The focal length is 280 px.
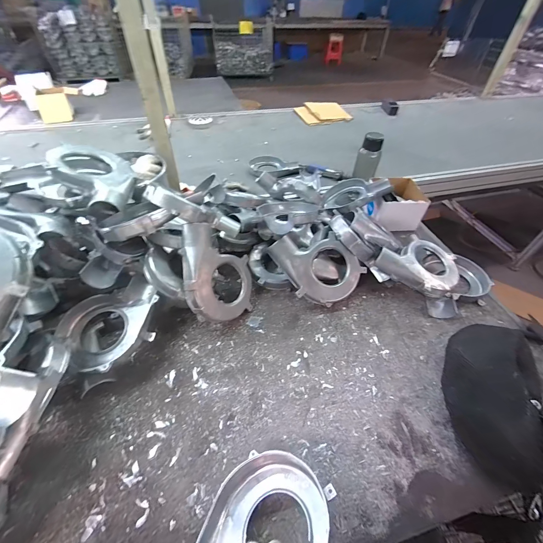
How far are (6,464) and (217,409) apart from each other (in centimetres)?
26.2

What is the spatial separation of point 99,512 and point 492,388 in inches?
23.90

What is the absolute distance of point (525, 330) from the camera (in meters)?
0.577

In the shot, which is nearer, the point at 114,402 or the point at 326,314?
the point at 114,402

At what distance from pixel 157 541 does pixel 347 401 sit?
0.329m

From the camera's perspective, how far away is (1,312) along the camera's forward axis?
36.6 centimetres

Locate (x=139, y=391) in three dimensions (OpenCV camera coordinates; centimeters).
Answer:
(-22.9, 20.8, 47.8)

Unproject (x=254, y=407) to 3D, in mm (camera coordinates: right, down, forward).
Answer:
(-29, 232, 470)

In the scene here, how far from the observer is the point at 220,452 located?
0.423 meters

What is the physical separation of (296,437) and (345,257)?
1.203 feet

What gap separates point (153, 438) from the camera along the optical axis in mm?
430

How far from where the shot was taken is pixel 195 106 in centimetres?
161.0

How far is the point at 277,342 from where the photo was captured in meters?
0.555

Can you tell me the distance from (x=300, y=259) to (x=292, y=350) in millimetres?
188

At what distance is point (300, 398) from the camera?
48.2cm

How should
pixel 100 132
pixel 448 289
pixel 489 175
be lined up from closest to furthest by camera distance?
pixel 448 289, pixel 100 132, pixel 489 175

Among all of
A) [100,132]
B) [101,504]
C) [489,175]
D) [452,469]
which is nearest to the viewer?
[101,504]

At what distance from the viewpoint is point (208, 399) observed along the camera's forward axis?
47.4 cm

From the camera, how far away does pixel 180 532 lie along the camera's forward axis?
0.359 metres

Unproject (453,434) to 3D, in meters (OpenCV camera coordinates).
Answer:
(0.297, 0.266, 0.451)

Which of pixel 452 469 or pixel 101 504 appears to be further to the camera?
pixel 452 469

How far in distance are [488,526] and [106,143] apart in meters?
1.588

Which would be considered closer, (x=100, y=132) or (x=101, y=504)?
(x=101, y=504)
